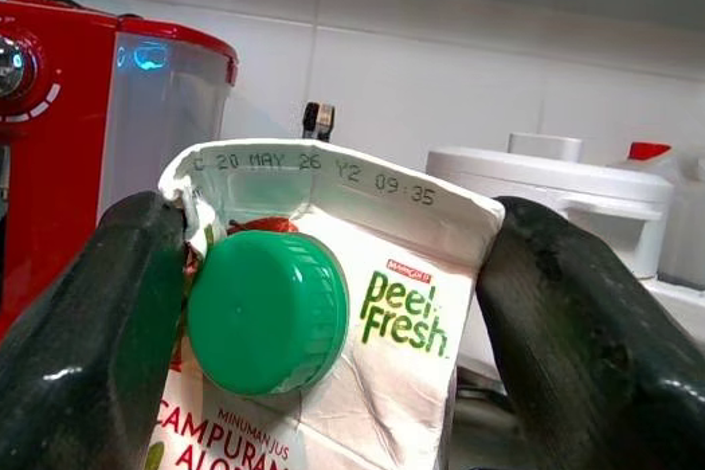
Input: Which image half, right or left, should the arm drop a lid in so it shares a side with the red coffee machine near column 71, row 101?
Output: left
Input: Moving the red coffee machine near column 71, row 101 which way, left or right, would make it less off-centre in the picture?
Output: right
